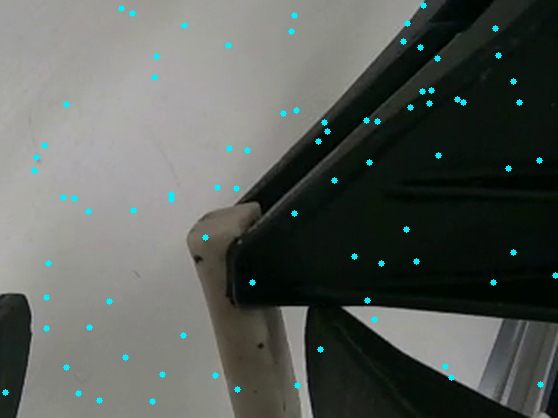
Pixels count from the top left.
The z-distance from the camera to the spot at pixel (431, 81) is 125 millimetres.
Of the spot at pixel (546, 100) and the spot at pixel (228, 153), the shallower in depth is the spot at pixel (546, 100).
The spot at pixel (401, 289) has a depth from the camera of 136 millimetres.
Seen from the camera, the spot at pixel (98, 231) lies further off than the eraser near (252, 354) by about 156 millimetres.
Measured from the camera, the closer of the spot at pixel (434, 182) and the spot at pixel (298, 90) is the spot at pixel (434, 182).
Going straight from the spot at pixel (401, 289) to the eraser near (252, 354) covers 35 millimetres.
